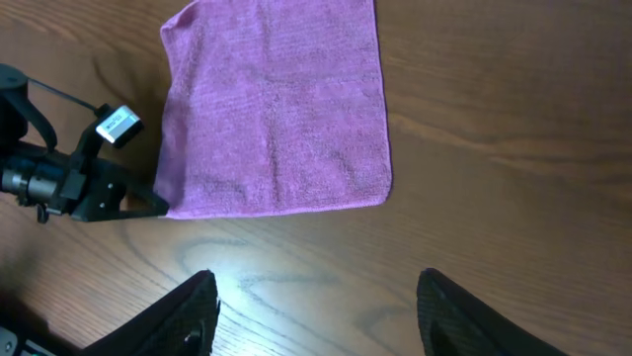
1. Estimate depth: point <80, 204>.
33.0 centimeters.
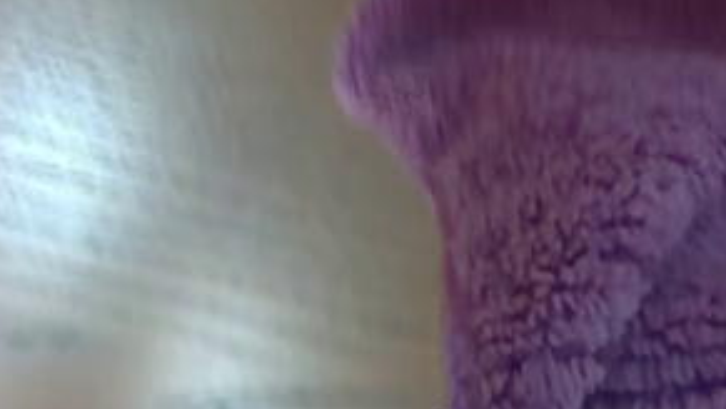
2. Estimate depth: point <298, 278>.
20.1 centimeters.
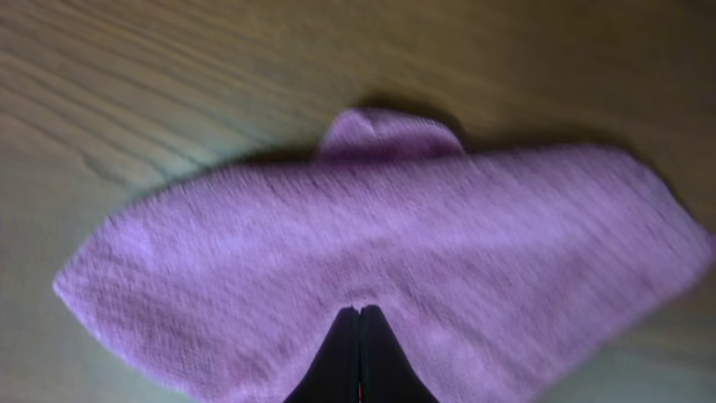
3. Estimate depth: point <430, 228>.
21.4 centimeters.
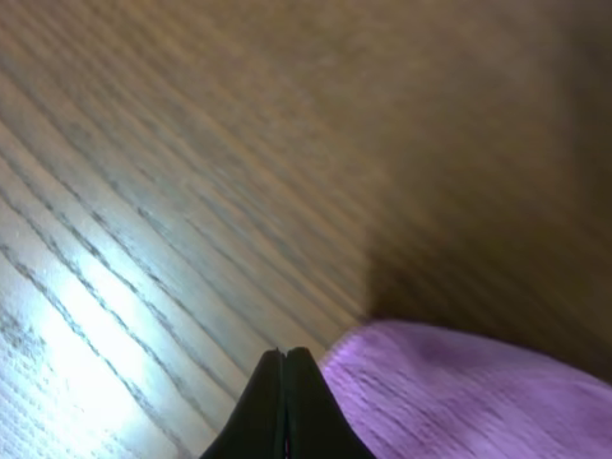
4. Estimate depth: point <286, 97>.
13.6 centimeters.
